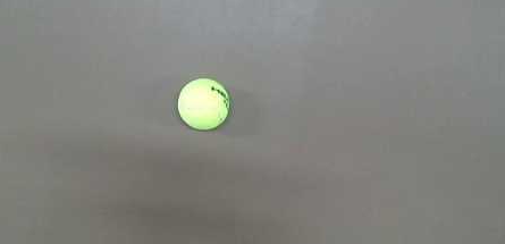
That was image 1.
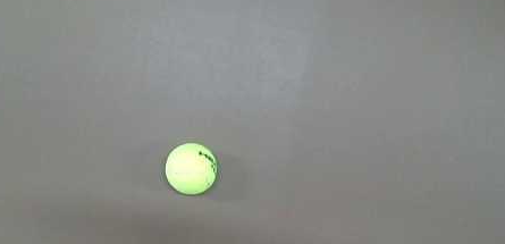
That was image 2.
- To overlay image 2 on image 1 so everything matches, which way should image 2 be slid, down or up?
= up
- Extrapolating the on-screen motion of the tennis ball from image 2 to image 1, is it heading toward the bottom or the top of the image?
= the top
